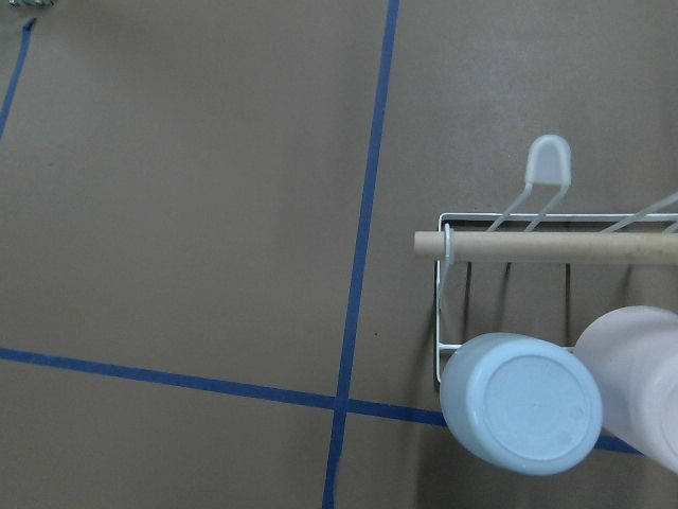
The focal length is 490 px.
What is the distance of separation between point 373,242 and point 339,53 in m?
0.186

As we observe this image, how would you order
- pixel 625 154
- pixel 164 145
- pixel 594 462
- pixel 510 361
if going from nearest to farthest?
1. pixel 510 361
2. pixel 594 462
3. pixel 625 154
4. pixel 164 145

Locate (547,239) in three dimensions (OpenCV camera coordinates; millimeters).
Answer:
(90, -6, 212)

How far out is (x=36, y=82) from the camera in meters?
0.517

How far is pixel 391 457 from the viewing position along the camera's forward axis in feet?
1.199

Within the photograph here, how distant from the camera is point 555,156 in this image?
23.7 cm

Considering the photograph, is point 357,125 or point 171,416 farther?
point 357,125

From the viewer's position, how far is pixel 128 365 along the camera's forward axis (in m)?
0.423

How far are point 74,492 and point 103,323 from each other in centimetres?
14.0

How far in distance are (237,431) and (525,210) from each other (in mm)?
289

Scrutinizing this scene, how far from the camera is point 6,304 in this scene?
0.460 m

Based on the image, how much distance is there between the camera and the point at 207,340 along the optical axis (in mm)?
414

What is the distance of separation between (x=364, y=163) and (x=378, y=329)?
14.3cm

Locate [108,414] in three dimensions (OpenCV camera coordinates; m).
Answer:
(-0.197, 0.137, 0.416)

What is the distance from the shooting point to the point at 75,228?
46.6cm

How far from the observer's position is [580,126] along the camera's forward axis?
15.66 inches

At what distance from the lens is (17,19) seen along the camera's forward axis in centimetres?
54.3

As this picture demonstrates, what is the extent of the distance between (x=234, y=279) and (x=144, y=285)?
85mm

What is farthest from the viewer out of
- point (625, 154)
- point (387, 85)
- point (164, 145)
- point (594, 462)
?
point (164, 145)

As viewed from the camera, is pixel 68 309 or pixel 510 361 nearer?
pixel 510 361

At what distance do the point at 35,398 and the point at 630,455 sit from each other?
0.480m

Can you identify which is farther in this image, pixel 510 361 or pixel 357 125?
pixel 357 125

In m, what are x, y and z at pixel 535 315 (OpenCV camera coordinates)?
(0.147, 0.047, 0.369)
